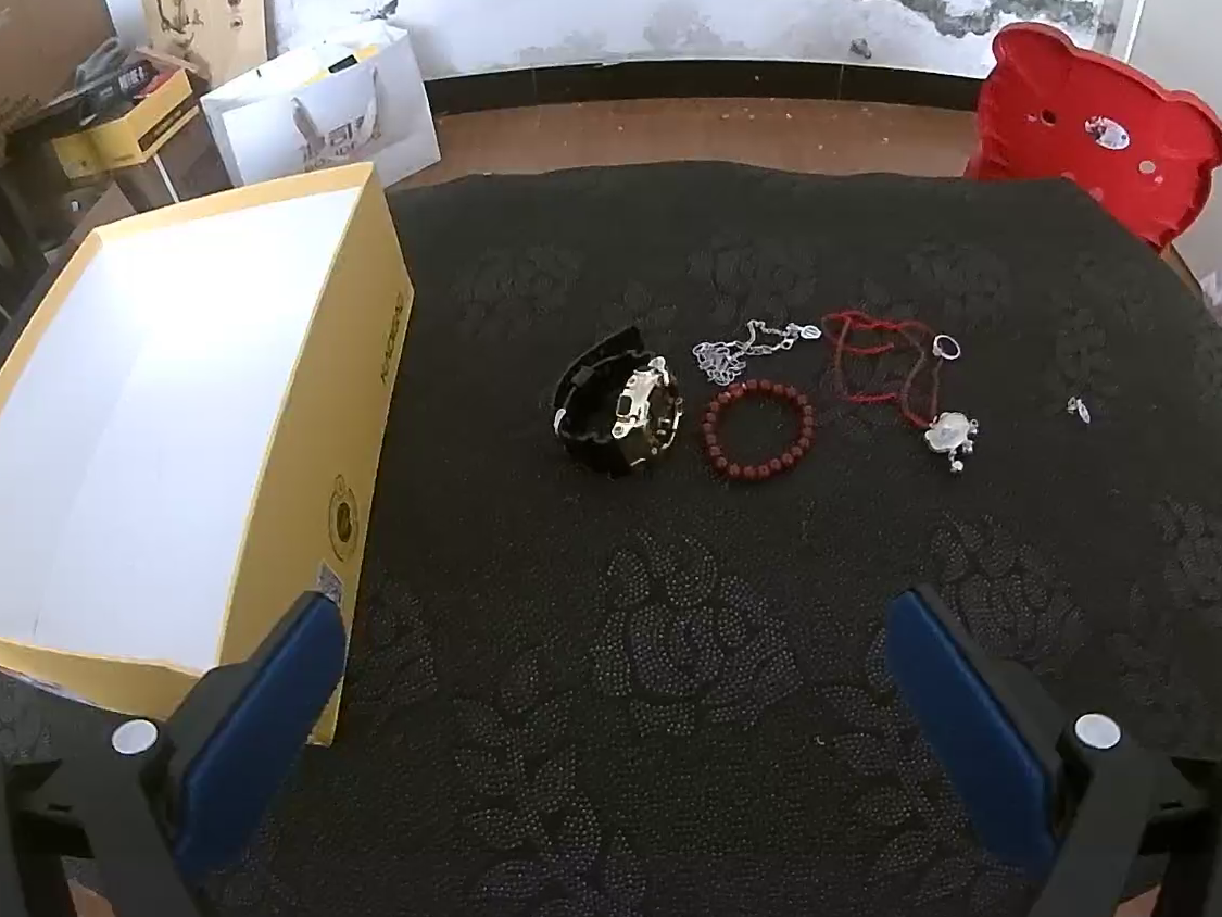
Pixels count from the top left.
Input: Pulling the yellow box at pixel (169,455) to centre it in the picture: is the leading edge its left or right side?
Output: Right.
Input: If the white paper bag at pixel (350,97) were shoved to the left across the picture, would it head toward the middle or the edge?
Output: The edge.
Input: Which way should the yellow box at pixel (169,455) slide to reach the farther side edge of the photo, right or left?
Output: Right.
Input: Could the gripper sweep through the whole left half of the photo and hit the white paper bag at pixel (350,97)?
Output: Yes.
